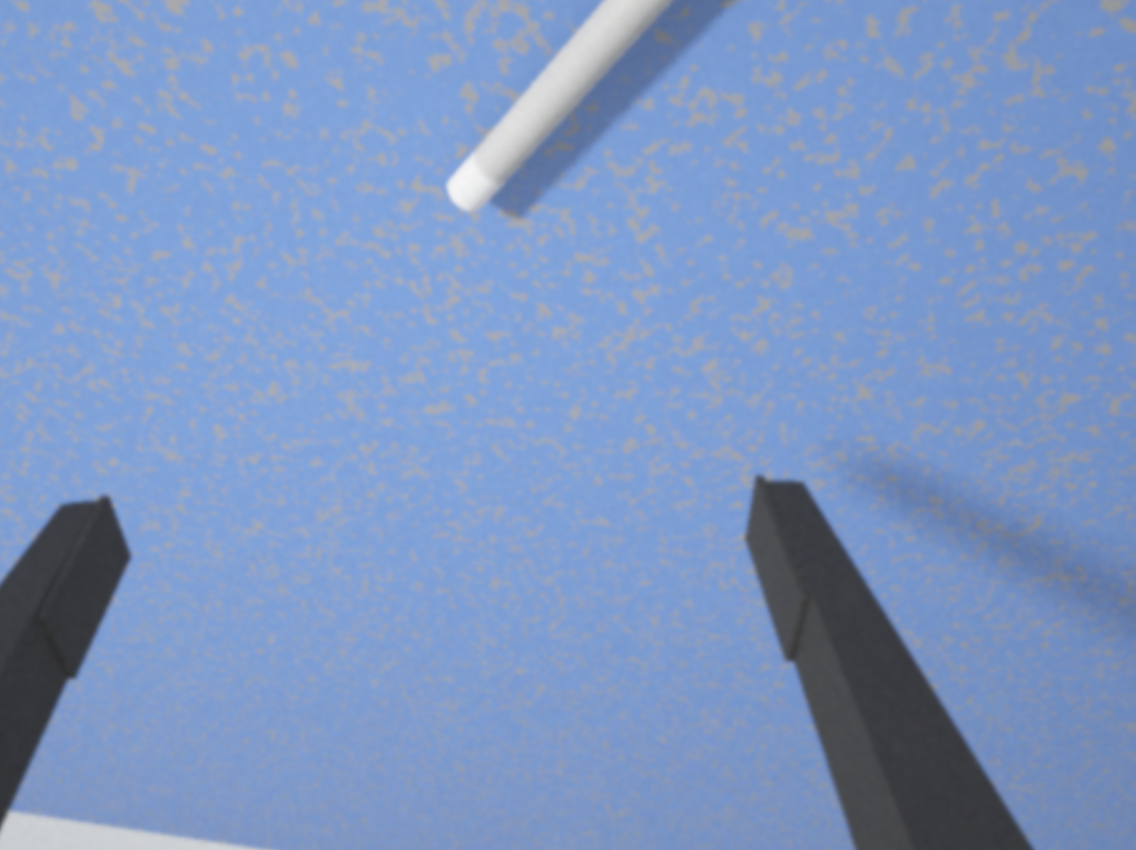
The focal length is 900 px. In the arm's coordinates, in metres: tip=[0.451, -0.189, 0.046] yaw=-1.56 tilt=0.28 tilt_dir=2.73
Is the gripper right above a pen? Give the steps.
Pen: at (595, 48)
Going straight down, the gripper lands at: (511, 77)
Offset right in the picture ~ 0.015 m
Offset up in the picture ~ 0.011 m
Picture right, in the arm's axes = (cos(yaw), sin(yaw)) = (cos(-1.56), sin(-1.56)) = (0.011, -1.000)
Picture up, in the arm's axes = (-sin(yaw), cos(yaw)) = (1.000, 0.011)
Move = offset right * picture right + offset up * picture up = 0.015 * (0.011, -1.000) + 0.011 * (1.000, 0.011) = (0.011, -0.015) m
Target = tip + move = (0.451, -0.189) + (0.011, -0.015) = (0.462, -0.204) m
Distance to move = sqrt(0.011**2 + (-0.015)**2) = 0.019 m
Lined up (within 0.02 m)? 0.019 < 0.02, so yes
